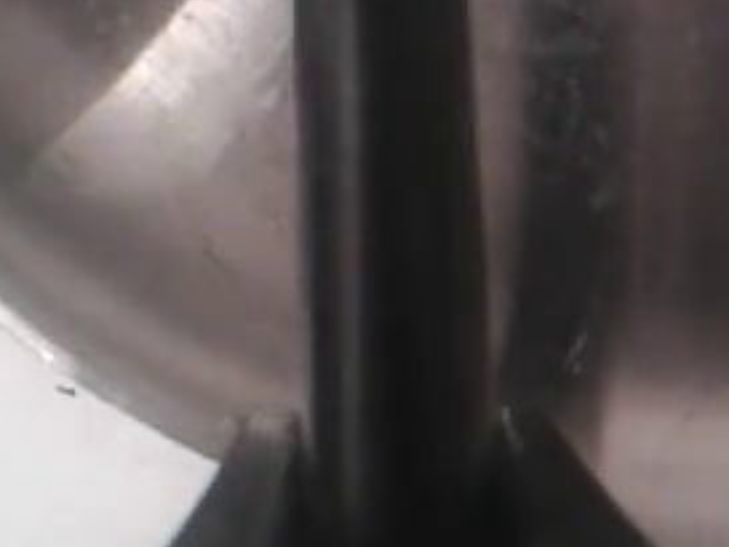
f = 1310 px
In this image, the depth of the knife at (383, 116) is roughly 10 centimeters.
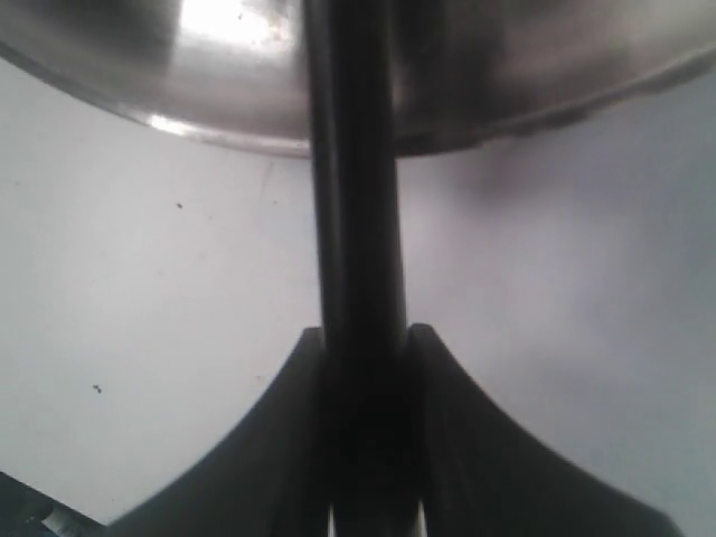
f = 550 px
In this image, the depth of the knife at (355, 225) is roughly 10 centimeters.
